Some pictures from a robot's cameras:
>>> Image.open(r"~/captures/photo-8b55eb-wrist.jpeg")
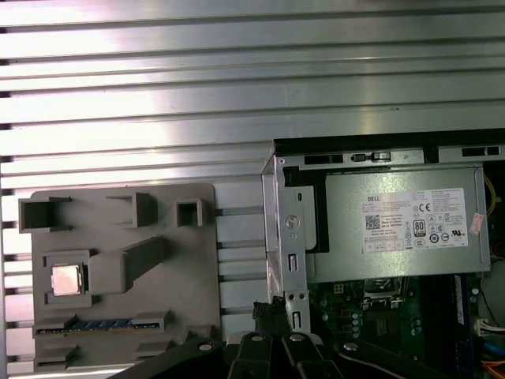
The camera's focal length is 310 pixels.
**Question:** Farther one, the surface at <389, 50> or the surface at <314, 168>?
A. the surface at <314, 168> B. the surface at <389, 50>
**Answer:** B. the surface at <389, 50>

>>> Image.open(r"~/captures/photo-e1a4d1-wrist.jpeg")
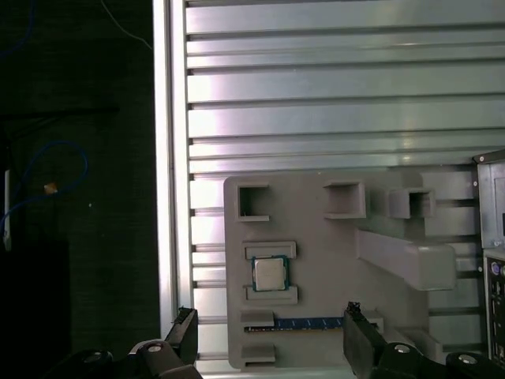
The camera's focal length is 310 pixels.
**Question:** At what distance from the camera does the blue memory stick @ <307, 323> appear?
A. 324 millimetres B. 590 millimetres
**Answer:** A. 324 millimetres

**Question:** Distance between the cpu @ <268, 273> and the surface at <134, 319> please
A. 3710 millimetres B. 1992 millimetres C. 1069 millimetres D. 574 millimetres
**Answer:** C. 1069 millimetres

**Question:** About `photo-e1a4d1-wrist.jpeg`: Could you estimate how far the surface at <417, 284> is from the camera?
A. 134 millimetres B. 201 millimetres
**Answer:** B. 201 millimetres

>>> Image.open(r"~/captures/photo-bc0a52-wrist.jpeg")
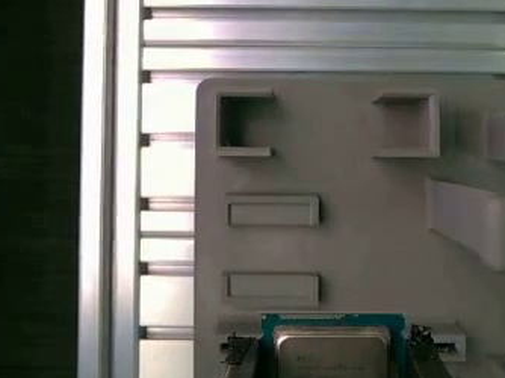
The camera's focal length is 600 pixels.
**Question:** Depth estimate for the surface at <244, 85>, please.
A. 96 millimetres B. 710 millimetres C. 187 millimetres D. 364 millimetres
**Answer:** D. 364 millimetres

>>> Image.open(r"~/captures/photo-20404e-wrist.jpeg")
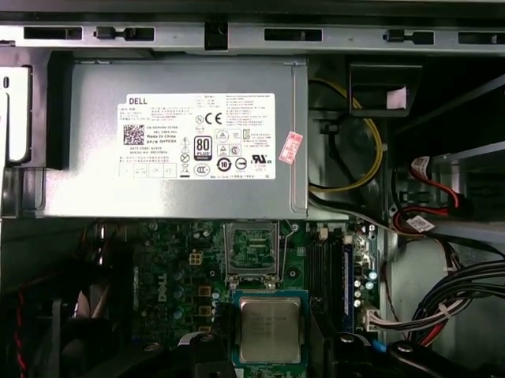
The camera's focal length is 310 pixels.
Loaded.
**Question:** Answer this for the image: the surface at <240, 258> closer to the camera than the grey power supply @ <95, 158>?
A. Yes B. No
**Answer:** B. No

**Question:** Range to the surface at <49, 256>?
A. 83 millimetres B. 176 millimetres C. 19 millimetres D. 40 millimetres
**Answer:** B. 176 millimetres

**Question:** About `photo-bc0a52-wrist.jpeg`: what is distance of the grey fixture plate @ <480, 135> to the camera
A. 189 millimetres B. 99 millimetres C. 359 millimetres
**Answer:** C. 359 millimetres

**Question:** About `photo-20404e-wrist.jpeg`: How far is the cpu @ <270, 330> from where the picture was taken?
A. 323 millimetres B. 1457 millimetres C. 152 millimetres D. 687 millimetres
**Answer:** C. 152 millimetres

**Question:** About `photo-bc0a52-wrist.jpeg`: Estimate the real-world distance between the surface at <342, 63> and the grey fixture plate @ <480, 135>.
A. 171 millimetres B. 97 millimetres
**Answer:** B. 97 millimetres

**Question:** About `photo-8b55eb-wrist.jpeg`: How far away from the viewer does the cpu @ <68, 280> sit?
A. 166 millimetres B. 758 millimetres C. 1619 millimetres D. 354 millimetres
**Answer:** D. 354 millimetres

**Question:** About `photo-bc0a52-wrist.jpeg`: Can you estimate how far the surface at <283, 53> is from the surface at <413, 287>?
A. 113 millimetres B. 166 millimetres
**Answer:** B. 166 millimetres

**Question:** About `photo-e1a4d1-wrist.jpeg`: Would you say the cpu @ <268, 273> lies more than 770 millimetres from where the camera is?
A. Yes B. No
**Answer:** B. No

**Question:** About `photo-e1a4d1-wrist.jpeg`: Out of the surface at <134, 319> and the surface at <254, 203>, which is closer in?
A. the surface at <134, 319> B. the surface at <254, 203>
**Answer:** B. the surface at <254, 203>

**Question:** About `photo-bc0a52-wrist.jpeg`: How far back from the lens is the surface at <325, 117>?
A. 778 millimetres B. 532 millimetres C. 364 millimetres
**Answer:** C. 364 millimetres

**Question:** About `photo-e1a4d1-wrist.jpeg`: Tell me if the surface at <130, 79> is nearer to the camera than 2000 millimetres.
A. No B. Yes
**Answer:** B. Yes

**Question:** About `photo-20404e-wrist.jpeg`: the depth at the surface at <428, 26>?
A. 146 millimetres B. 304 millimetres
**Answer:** A. 146 millimetres

